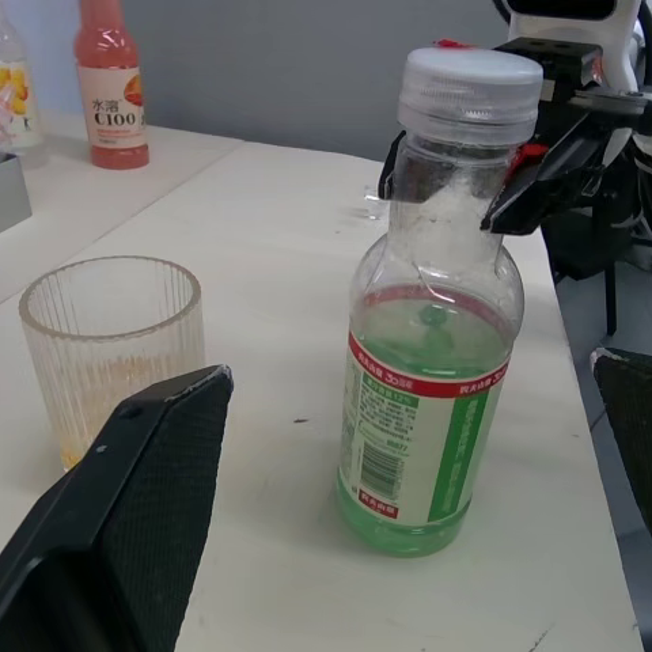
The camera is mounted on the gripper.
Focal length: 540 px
Pulling the cap at (462, 95) to centre it in the picture: is the leading edge its right or left side? -> left
Discarding the one that sits higher in the picture, which of the bottle at (438, 292) or the cap at (462, 95) is kept? -> the bottle
To get the bottle at (438, 292) more centred, should the arm rotate the camera a bit right? -> yes
The cap at (462, 95) lands on which side, left or right, if the image is flipped top-to-bottom? -> right
With columns numbered from the right edge, is the column shift that would bring the bottle at (438, 292) to the centre negative or positive? -> positive
